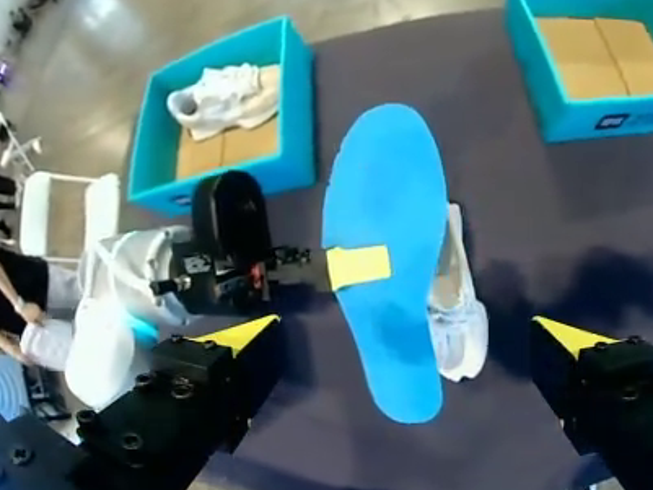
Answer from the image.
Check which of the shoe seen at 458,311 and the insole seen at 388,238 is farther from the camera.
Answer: the shoe
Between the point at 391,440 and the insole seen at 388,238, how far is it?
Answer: 17.8 inches
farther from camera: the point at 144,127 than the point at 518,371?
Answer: yes
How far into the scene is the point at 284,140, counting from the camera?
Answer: 19.7 inches
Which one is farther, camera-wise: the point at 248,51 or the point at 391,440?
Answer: the point at 248,51
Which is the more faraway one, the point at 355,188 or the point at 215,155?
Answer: the point at 215,155
